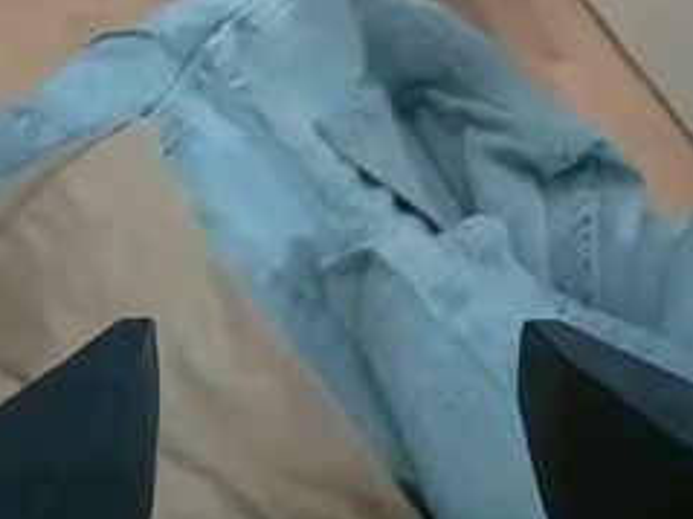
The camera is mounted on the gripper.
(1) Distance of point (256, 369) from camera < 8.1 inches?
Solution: No.
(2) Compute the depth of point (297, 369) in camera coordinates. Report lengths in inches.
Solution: 12.1 inches.
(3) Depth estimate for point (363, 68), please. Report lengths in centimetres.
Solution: 40.4 centimetres.
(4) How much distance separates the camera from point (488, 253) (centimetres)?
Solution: 34.4 centimetres.
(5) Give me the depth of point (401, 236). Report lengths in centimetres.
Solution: 32.6 centimetres.
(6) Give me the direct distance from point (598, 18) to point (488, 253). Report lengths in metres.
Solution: 0.291 metres.
